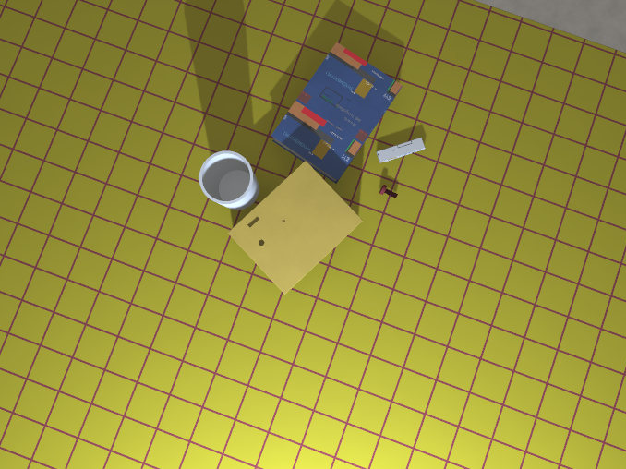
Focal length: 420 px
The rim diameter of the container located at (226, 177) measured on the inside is 6.2 centimetres.
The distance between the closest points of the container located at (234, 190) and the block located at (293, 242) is 1.3 centimetres.
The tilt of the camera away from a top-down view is 3 degrees.
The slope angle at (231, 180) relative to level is 0 degrees.
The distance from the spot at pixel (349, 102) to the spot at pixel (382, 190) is 13.9 centimetres.
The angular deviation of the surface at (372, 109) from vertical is 90 degrees.
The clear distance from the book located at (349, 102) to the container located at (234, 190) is 5.8 centimetres.
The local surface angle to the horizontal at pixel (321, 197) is 0 degrees.
